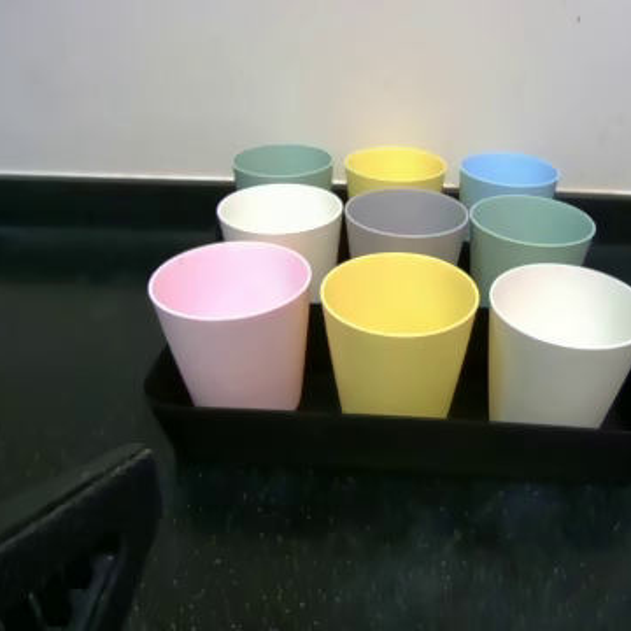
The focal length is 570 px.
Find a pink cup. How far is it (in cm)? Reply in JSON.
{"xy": [226, 290], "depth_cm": 30.3}
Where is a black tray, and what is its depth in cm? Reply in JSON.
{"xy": [316, 437], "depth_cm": 27.5}
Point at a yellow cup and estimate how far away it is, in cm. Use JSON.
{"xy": [398, 297], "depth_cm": 30.4}
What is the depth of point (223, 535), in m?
0.256
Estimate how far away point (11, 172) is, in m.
0.474
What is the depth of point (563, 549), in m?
0.257
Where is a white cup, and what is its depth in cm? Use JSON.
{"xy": [570, 314], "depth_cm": 29.8}
